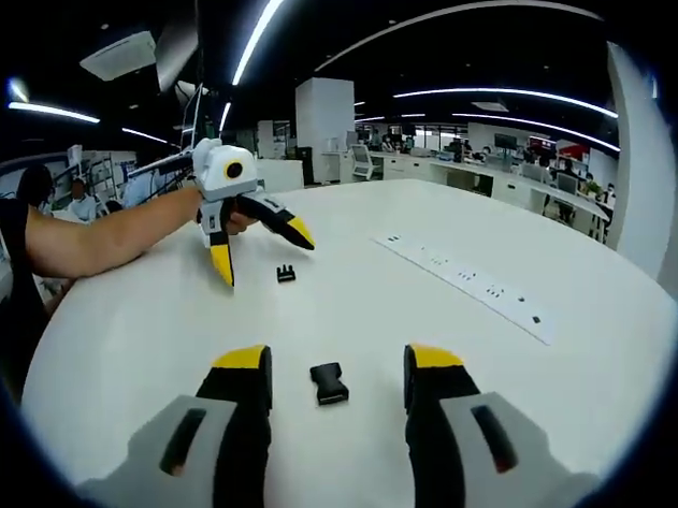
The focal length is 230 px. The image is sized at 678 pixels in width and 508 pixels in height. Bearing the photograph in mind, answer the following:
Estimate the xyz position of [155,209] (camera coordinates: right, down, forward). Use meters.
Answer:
(-0.311, -0.073, 0.284)

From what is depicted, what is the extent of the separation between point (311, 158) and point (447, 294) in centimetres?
474.0

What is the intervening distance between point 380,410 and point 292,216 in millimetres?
243

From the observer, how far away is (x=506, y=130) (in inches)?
143.03

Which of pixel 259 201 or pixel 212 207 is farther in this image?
pixel 259 201

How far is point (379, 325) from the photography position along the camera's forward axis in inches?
7.04

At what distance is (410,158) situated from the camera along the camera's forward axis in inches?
96.42

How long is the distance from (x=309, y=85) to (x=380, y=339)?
514.2cm

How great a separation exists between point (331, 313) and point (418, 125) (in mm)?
6079

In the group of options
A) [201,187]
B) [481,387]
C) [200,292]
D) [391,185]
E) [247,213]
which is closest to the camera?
[481,387]

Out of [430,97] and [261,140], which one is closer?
[430,97]

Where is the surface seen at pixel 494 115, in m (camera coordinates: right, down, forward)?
(3.683, -3.236, 3.607)

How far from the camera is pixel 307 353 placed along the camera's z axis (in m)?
0.155

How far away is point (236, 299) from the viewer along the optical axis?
21.2 cm

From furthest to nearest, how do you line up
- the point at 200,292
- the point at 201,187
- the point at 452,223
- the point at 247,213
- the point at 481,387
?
the point at 452,223
the point at 247,213
the point at 201,187
the point at 200,292
the point at 481,387

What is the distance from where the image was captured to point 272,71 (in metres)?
3.273

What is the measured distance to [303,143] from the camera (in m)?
4.577

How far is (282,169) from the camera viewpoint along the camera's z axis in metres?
1.933

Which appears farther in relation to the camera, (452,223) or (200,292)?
(452,223)

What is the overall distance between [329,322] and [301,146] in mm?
5208

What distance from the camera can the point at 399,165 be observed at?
2617mm

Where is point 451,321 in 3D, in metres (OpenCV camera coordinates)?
(0.099, 0.059, 0.174)

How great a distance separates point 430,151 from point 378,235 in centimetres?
361.3
